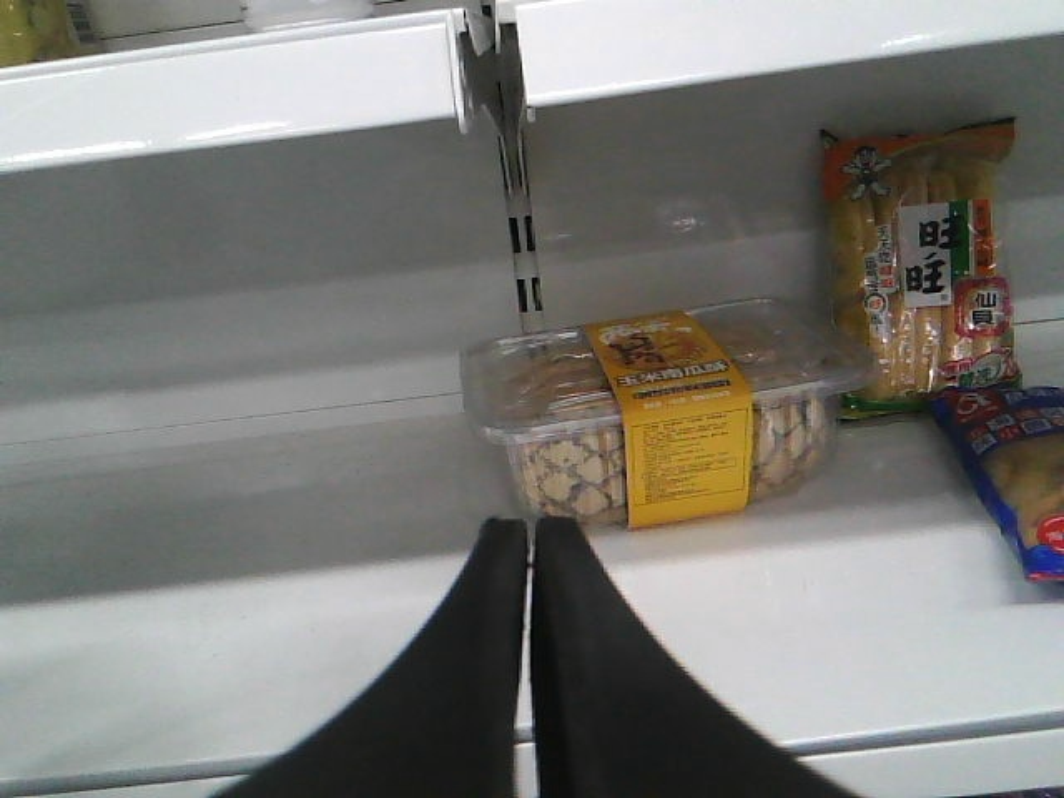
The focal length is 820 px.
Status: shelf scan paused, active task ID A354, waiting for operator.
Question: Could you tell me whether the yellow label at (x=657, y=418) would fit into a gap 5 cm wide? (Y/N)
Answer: N.

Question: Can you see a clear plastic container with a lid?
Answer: Yes, I can.

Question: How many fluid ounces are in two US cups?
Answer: 16 fluid ounces

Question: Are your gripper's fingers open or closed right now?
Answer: Closed, or very nearly so.

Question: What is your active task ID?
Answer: A354

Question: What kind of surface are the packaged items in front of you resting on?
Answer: They are resting on a white shelf, like one in a store display.

